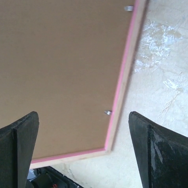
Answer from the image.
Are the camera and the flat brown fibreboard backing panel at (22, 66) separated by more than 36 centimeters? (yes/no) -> no
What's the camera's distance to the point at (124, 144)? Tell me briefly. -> Looks like 38.9 centimeters.
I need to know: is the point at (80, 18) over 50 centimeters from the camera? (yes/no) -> no
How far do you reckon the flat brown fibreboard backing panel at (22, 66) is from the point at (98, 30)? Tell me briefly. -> roughly 13.9 centimeters
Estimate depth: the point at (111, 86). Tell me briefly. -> Close to 34.6 centimeters.
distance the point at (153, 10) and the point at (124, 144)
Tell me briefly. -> Looks like 27.5 centimeters.
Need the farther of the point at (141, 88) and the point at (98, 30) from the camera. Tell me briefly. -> The more distant is the point at (141, 88).
